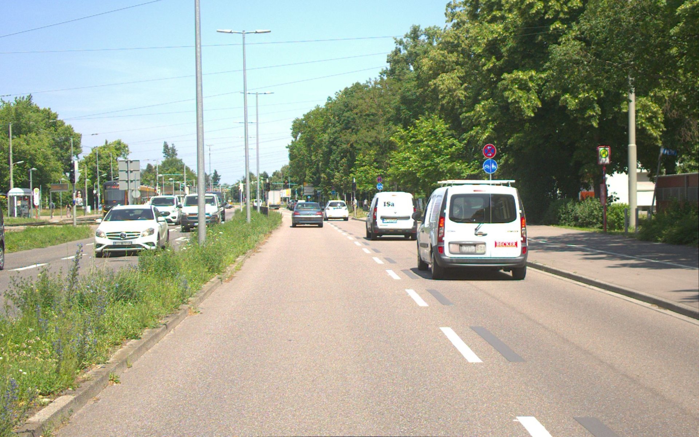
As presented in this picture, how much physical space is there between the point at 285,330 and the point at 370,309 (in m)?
2.78

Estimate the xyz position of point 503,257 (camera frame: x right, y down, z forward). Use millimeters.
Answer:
(2777, 761, 22143)

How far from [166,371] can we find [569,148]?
53410 millimetres

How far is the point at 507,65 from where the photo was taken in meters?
60.1

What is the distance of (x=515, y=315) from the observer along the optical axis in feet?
52.7

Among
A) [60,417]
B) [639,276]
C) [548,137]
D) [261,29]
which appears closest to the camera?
[60,417]

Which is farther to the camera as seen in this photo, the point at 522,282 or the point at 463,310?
the point at 522,282

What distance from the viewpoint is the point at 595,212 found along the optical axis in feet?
181

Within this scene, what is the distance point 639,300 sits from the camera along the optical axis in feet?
60.1

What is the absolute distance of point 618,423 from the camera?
8.52 metres

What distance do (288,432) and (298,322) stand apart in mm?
7125

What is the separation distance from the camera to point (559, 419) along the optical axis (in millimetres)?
8606

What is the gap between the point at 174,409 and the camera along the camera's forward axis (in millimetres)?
9026

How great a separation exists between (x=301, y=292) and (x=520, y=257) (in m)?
4.52

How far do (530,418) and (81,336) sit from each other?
4179 mm

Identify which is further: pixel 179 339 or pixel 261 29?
pixel 261 29

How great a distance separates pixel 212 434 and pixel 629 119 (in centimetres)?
4882

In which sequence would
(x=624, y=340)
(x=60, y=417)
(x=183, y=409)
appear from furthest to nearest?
(x=624, y=340), (x=183, y=409), (x=60, y=417)

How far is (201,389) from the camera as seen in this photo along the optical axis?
32.7 feet

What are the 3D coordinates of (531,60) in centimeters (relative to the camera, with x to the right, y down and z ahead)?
(837, -693, 5669)

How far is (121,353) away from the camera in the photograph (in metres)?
11.2

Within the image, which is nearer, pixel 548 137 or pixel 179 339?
pixel 179 339

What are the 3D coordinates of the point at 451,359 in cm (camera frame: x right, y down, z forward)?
(99, 137, 1182)
